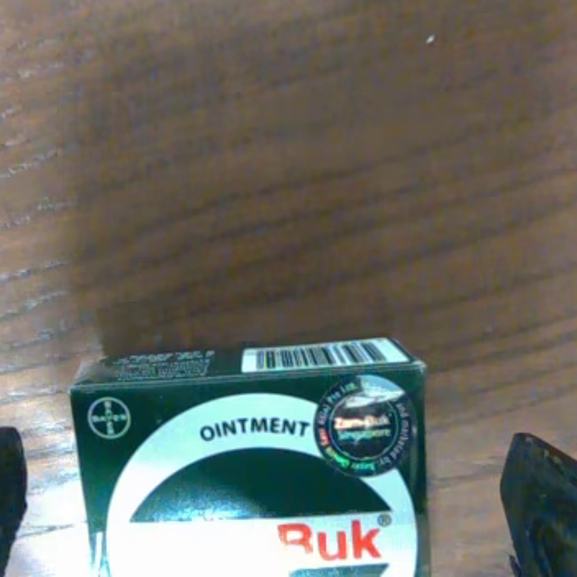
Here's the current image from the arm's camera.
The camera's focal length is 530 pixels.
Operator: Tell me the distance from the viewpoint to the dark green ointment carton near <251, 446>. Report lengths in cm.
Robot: 9.2 cm, roughly.
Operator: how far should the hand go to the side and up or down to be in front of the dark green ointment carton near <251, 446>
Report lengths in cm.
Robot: 0.2 cm to the left and 0.7 cm up, roughly.
